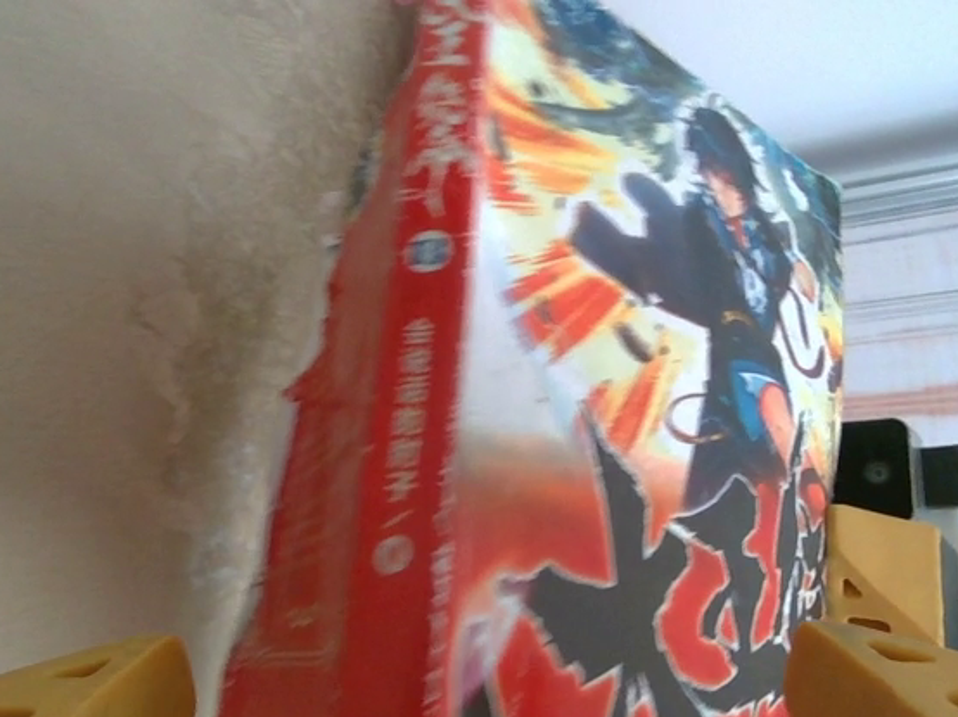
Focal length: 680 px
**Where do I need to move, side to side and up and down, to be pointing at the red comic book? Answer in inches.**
right by 0.4 inches / up by 0.0 inches

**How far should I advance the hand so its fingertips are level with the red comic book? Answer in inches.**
0.5 inches

